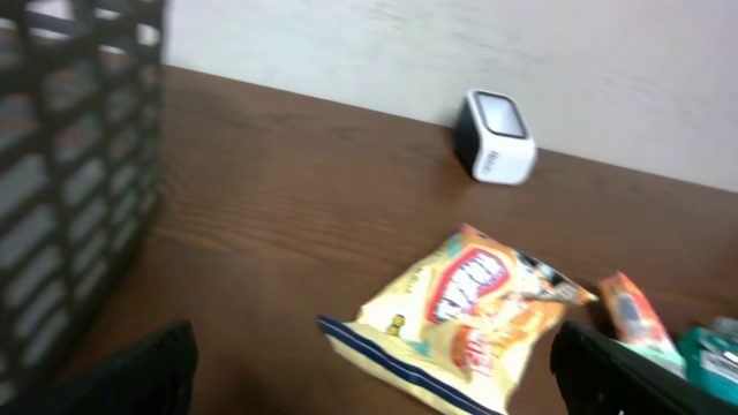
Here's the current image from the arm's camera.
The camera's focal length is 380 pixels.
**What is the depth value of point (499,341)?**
28.1 centimeters, roughly.

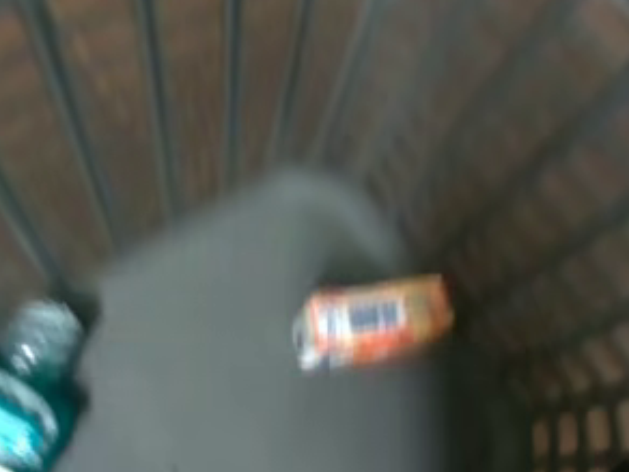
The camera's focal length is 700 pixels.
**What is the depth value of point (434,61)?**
31.0 centimeters, roughly.

